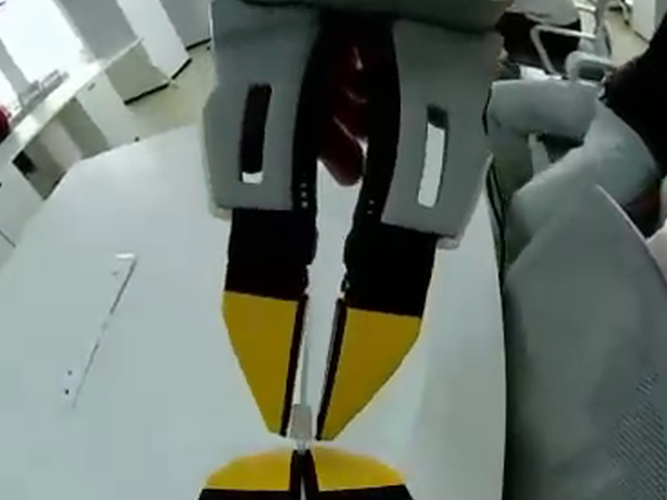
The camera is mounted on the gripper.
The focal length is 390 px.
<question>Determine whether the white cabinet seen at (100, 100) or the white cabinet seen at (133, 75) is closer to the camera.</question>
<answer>white cabinet seen at (100, 100)</answer>
